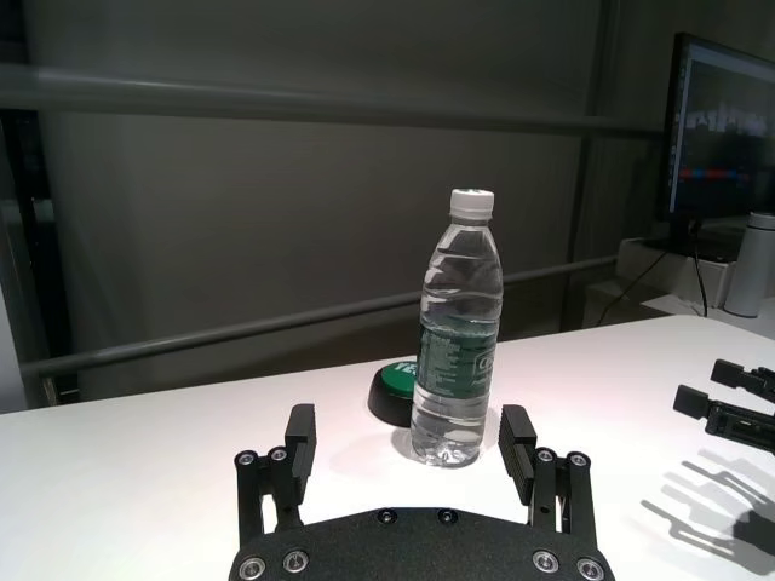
> What gripper opening do I need for the bottle? Use inches. Number only.
2.4
> Depth of the bottle from the viewer? Use inches. Number only.
14.0
> Give the true size of the bottle along its longest axis. Use inches. Number only.
8.8
